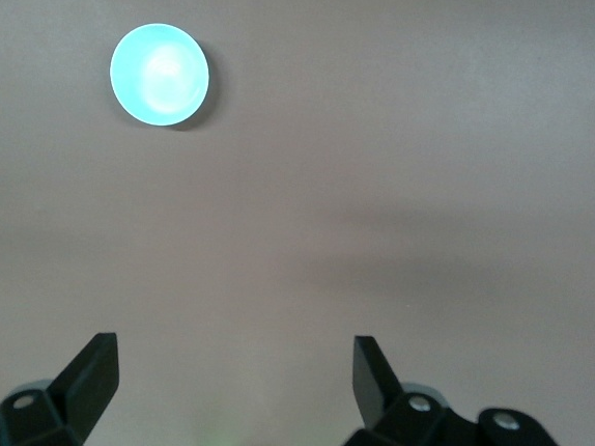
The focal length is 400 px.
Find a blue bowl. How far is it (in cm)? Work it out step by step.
Position in the image: (160, 75)
Endpoints: (160, 24), (160, 126)
Apparent size = 126 − 24 = 102 px
Actual size ≈ 12.2 cm
Distance from the camera = focal length × actual size ÷ apparent size = 400 × 12.2 ÷ 102 = 47.8 cm
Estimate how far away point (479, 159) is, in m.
0.55
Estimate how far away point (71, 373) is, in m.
0.12
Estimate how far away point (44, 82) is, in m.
0.53
